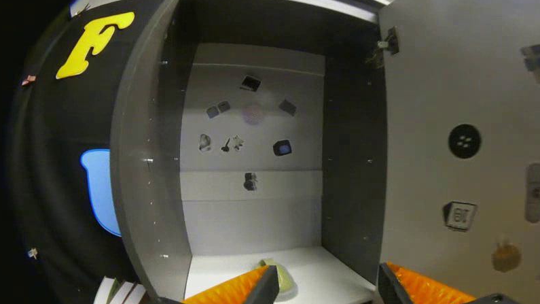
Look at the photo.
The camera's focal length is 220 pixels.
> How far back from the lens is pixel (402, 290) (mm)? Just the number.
79
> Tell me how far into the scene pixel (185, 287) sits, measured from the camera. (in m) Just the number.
0.325
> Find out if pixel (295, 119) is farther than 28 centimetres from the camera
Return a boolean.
true
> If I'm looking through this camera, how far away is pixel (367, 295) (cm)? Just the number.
28.2
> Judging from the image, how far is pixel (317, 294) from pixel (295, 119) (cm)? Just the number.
45.7
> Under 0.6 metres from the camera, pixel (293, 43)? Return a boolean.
true
